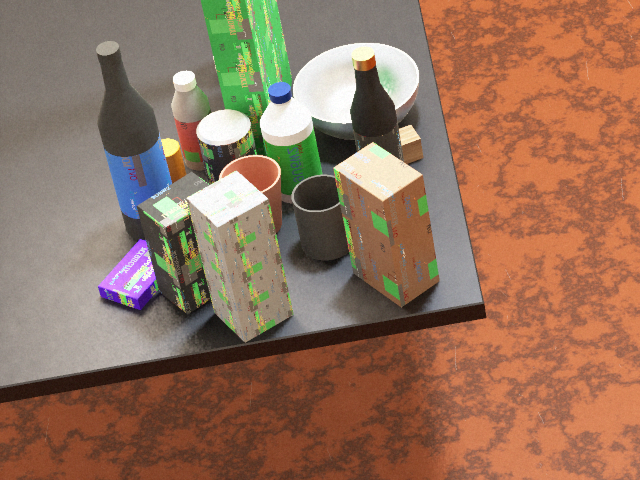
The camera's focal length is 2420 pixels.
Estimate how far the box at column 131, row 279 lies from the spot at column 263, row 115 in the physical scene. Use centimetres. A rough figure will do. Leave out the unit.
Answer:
28
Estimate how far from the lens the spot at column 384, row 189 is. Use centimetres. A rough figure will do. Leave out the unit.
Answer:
299
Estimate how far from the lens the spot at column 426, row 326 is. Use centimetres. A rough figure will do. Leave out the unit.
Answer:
310
